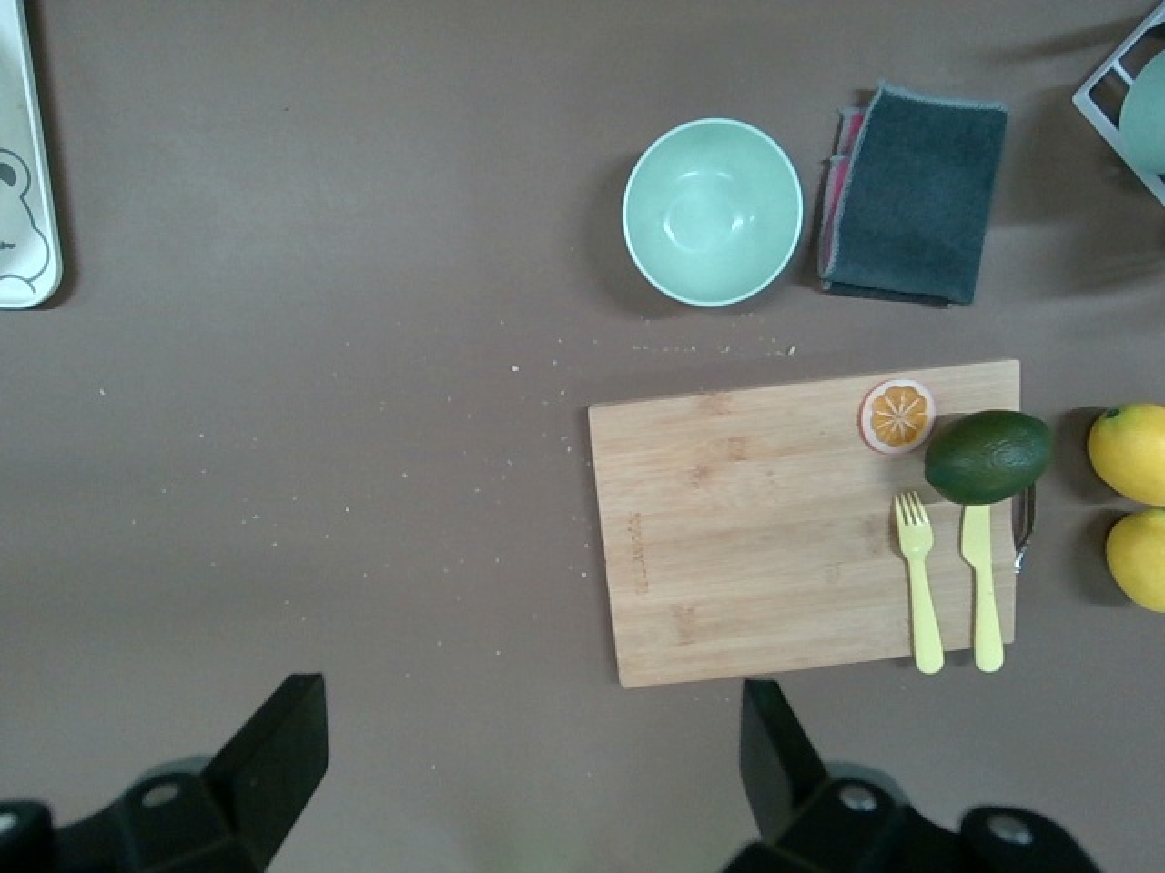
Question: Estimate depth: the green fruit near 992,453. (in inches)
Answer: It's 19.0 in away.

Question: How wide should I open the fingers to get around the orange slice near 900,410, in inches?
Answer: Somewhere near 2.3 in.

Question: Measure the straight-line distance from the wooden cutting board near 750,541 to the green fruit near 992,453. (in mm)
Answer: It's about 181 mm.

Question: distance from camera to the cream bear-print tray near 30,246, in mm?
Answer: 511 mm.

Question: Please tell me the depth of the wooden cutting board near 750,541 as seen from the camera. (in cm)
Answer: Roughly 55.4 cm from the viewpoint.

